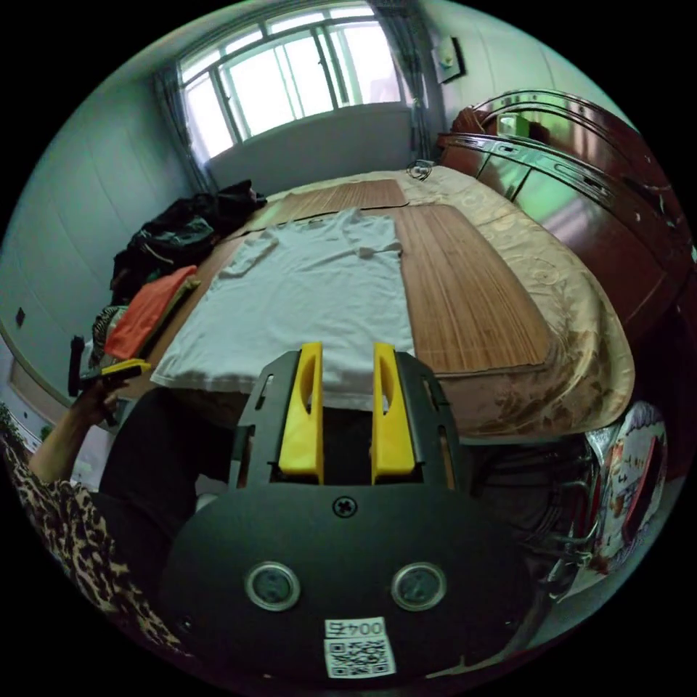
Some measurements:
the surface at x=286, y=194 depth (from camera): 1187 millimetres.
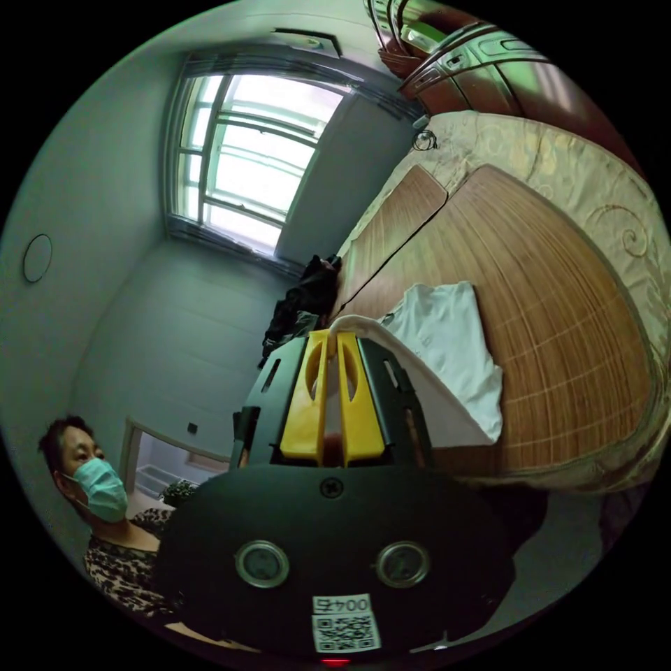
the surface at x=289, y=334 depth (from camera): 1309 millimetres.
